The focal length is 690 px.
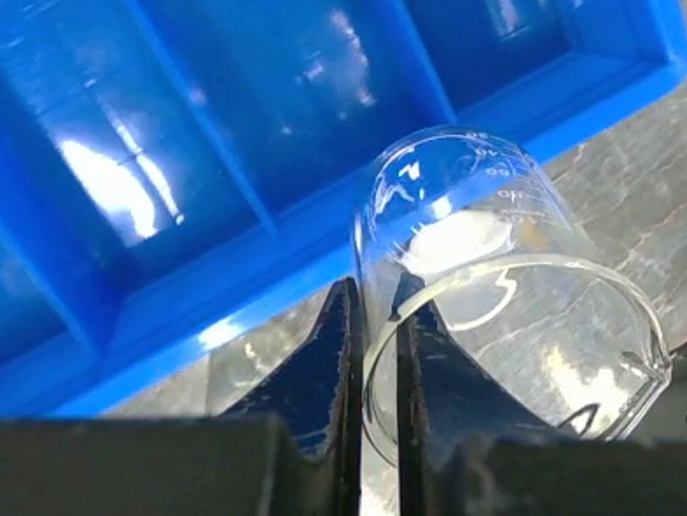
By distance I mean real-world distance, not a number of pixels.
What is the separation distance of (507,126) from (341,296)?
0.173 meters

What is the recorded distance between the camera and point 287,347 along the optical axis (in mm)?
354

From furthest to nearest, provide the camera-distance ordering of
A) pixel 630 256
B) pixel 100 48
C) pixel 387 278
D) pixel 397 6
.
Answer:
pixel 630 256
pixel 100 48
pixel 397 6
pixel 387 278

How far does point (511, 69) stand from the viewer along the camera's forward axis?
0.320 m

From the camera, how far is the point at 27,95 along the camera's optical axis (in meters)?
0.289

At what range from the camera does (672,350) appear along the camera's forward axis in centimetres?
39.8

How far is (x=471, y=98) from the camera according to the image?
1.056ft

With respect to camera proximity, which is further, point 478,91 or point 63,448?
point 478,91

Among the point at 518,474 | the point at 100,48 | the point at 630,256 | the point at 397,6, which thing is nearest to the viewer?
the point at 518,474

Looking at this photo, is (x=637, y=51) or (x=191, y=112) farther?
(x=191, y=112)

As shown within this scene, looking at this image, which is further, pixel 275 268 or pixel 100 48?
pixel 100 48

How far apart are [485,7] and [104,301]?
21.4 cm

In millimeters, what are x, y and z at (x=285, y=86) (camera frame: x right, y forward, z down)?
(-26, 304, -77)

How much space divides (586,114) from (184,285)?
179mm

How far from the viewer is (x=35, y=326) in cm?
32.4

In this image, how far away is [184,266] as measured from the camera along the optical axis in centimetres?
32.4

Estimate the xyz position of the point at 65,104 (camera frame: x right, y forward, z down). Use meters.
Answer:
(-0.117, 0.293, -0.065)

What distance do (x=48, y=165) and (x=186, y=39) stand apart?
80 mm

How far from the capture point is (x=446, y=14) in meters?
0.306

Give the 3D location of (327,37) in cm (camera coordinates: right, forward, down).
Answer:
(-0.7, 30.0, -9.8)

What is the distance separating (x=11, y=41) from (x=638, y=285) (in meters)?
0.334

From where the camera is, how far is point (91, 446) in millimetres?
35

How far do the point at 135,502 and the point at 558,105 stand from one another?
10.32 inches
